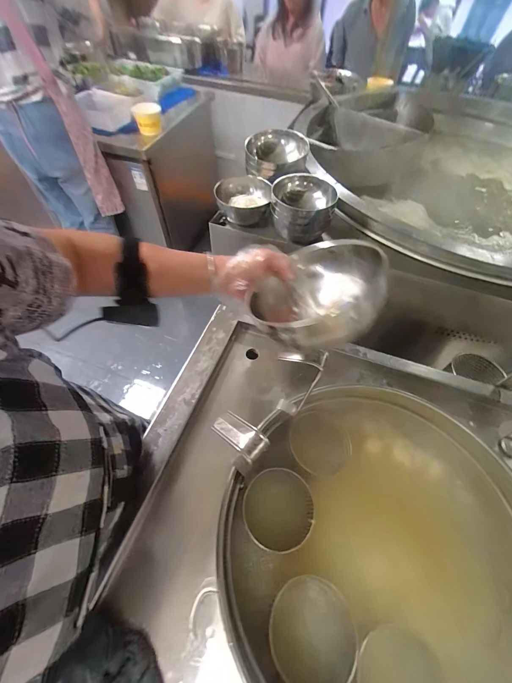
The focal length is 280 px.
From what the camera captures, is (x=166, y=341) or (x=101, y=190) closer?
(x=101, y=190)

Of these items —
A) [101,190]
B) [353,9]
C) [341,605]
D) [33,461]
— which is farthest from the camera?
[353,9]

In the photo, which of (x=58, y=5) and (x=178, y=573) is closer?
(x=178, y=573)

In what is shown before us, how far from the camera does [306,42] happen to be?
1840 mm

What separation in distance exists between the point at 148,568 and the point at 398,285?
0.786 meters

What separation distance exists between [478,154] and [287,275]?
1.413m

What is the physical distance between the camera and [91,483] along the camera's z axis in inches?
9.07

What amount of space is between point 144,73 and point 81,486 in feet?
5.012

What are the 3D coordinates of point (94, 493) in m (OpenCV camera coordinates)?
(-0.134, 0.126, 0.235)

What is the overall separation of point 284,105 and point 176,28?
0.725 metres

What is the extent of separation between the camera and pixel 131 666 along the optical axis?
0.361 m

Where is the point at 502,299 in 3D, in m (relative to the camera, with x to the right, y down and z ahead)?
(0.583, -0.100, 0.668)

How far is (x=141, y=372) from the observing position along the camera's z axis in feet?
4.674

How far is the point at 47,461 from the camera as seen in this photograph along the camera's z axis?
195mm

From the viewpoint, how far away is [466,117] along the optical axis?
1152 millimetres

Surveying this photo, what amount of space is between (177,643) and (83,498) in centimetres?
34.5

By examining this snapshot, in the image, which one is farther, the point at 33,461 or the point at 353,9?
the point at 353,9

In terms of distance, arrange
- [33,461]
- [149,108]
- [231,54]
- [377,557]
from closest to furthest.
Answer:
[33,461] < [377,557] < [149,108] < [231,54]

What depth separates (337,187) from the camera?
2.592 ft

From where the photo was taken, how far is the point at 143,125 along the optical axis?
106.4 cm

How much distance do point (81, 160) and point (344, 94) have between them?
111.2 centimetres

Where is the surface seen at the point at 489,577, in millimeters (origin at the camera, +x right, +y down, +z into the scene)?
(394, 398, 475)

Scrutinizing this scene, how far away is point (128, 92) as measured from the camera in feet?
3.895
